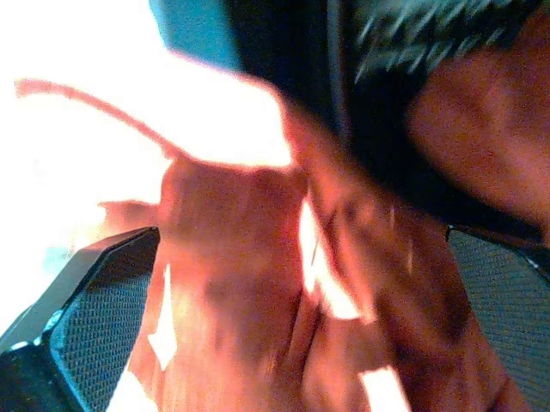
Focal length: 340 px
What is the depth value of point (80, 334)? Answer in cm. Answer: 7.1cm.
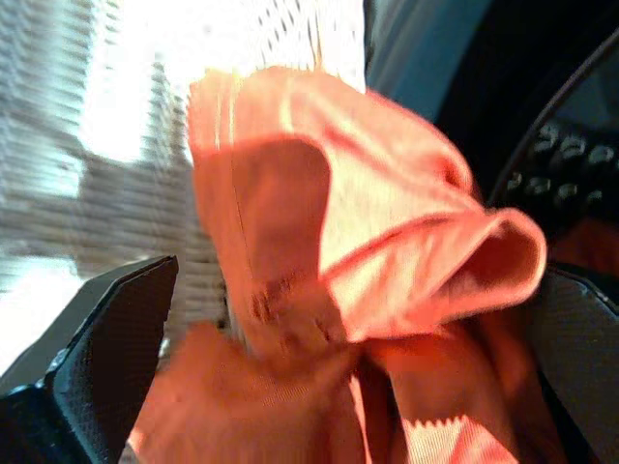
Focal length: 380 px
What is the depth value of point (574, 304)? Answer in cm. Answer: 8.2cm.
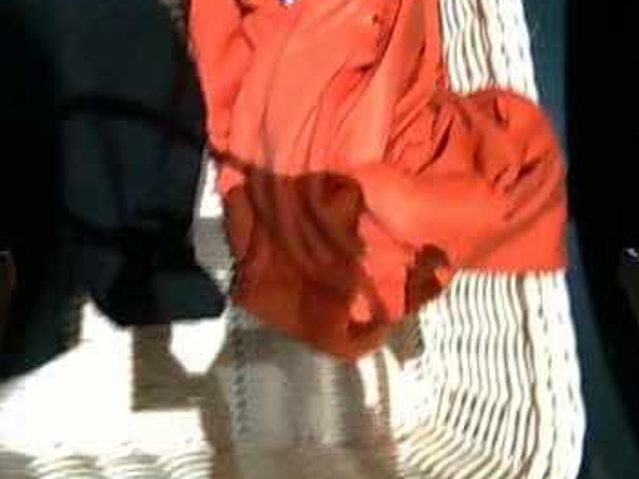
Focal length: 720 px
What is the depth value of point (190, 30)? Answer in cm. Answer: 28.7cm.
